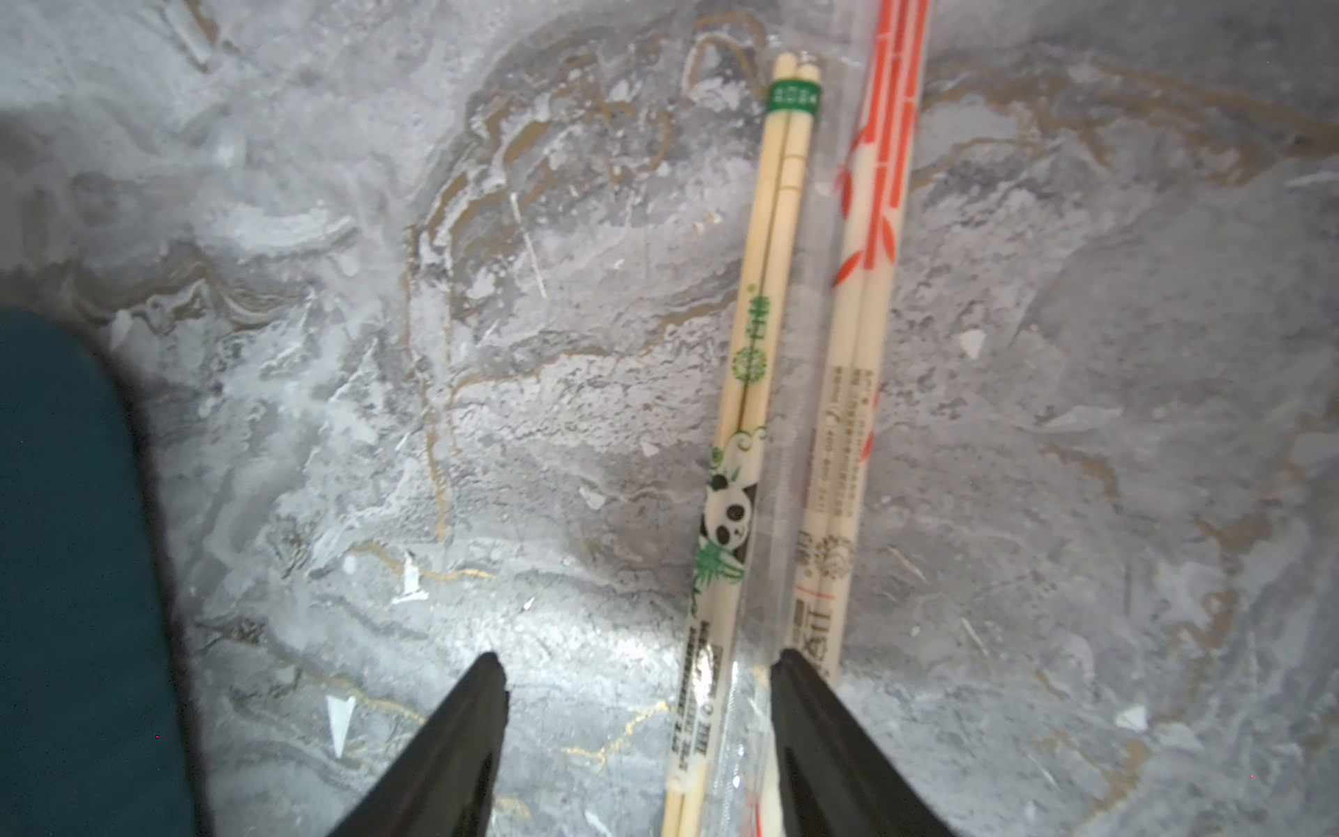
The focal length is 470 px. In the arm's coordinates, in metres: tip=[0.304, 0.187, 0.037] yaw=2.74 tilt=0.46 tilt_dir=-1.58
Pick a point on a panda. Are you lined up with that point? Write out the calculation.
Panda: pixel (727, 518)
Where the gripper would land: (666, 615)
Error right in the image: about 0.016 m
Error up in the image: about 0.026 m
Image right, in the arm's axes = (cos(yaw), sin(yaw)) = (cos(2.74), sin(2.74)) = (-0.920, 0.391)
Image up, in the arm's axes = (-sin(yaw), cos(yaw)) = (-0.391, -0.920)
Move = error right * image right + error up * image up = 0.016 * (-0.920, 0.391) + 0.026 * (-0.391, -0.920) = (-0.025, -0.018) m
Target = tip + move = (0.304, 0.187) + (-0.025, -0.018) = (0.279, 0.169) m
Length of the move = sqrt((-0.025)^2 + (-0.018)^2) = 0.031 m
Lined up (within 0.02 m)? 0.031 >= 0.02, so no
